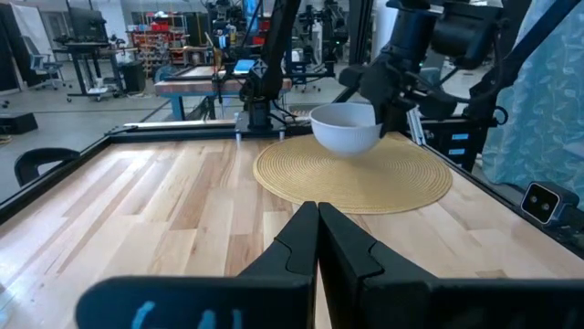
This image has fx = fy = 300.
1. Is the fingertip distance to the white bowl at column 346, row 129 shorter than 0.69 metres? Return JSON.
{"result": true}
